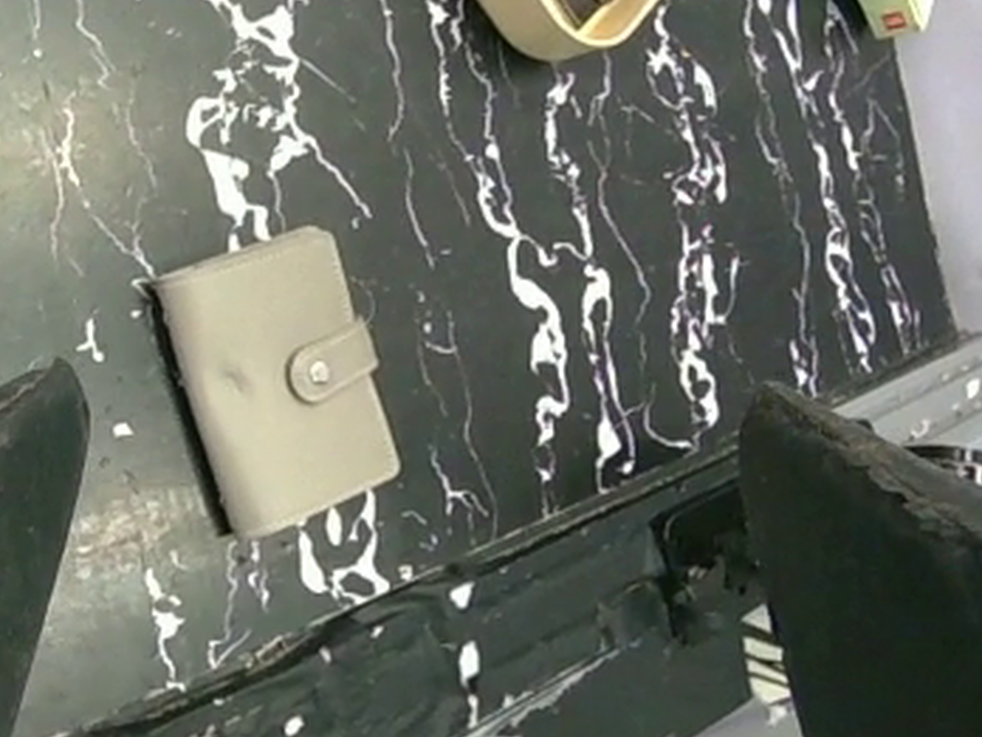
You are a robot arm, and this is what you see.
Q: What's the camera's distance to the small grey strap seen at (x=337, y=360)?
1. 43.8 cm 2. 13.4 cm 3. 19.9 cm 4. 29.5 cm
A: 1
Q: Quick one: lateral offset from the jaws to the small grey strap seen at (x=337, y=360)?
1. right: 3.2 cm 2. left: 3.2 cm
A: 2
